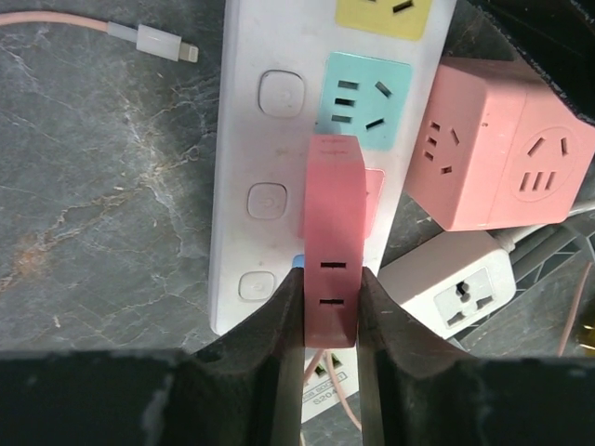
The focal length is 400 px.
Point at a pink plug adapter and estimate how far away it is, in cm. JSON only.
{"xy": [503, 152], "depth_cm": 14.5}
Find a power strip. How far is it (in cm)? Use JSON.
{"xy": [320, 76], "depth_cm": 13.9}
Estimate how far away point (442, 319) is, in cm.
22.8
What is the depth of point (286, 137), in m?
0.15
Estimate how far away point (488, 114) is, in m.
0.14
